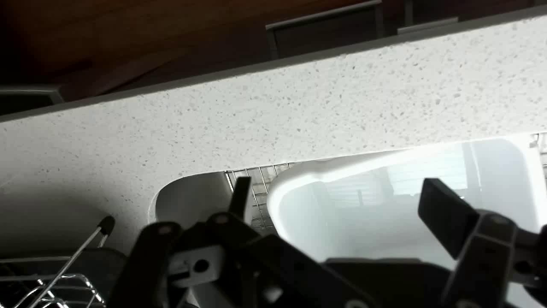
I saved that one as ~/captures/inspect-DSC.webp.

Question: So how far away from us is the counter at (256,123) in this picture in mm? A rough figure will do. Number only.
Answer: 309

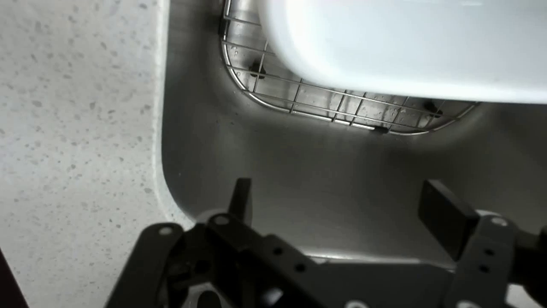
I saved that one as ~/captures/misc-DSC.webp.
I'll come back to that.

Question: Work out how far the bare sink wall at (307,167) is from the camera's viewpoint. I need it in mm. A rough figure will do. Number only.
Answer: 376

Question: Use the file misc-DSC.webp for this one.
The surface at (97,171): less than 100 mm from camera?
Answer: no

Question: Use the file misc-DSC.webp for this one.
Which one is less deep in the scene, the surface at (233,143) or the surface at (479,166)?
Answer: surface at (233,143)

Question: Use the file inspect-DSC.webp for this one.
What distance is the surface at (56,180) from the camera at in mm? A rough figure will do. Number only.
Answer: 396

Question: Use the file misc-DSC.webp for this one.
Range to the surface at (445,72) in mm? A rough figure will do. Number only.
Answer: 196

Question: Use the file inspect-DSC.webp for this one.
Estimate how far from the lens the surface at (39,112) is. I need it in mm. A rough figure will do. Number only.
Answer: 355

